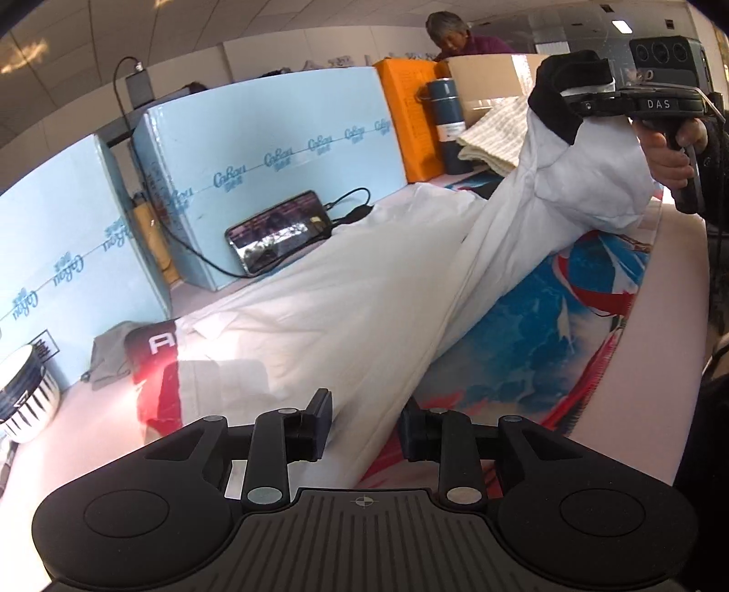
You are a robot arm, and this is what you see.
> Say the depth of the spot at pixel (451, 61). Answer in m. Just the number.
0.609
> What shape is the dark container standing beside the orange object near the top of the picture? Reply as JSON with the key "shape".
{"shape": "cylindrical"}
> Let me know how far beyond the spot at pixel (440, 170) the spot at pixel (278, 67) sits along the viewing direction. Answer in m. Just the number.
2.593
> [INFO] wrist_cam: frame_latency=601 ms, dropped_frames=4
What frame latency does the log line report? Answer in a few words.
601 ms
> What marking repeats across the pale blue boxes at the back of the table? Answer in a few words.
a line of blue script-style lettering
> Under 0.02 m from the camera, the spot at pixel (266, 528)?
nope
> Which of the white shirt located at (346, 300) and the spot at pixel (316, 350) is at the front, depth-wise?
spot at pixel (316, 350)
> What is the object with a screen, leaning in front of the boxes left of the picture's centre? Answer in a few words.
a smartphone or similar device
